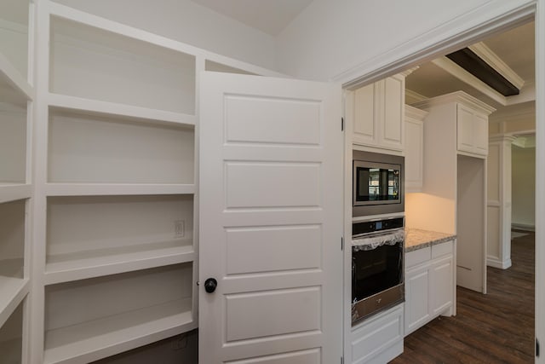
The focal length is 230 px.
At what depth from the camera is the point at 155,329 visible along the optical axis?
1.33m

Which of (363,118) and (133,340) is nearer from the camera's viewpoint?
(133,340)

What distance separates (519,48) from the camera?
235 cm

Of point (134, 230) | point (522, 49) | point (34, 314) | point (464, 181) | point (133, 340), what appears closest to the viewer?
point (34, 314)

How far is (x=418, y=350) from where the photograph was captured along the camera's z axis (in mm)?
2074

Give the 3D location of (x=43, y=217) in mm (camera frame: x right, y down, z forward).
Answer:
(-1091, 170, 1070)

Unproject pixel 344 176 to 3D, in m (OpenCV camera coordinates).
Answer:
(0.48, -0.04, 1.51)

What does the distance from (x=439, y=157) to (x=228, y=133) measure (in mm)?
2711

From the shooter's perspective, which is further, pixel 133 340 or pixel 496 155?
pixel 496 155

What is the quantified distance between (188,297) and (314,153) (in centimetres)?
138

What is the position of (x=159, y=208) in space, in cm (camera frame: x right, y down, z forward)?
(-80, 19, 159)

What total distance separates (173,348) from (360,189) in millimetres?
1772

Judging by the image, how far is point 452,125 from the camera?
2.65 meters

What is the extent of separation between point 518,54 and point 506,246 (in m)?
3.32

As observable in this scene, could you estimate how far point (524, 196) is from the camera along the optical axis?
7508mm

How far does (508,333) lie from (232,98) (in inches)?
137

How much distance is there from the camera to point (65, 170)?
4.34 ft

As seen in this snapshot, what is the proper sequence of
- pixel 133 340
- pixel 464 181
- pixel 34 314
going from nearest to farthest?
pixel 34 314
pixel 133 340
pixel 464 181

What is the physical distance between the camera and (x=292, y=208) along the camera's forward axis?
137 cm

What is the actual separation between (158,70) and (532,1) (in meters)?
1.89

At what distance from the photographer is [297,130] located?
1.38 metres

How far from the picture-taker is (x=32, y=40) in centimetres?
104

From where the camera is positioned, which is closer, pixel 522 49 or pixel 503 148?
pixel 522 49
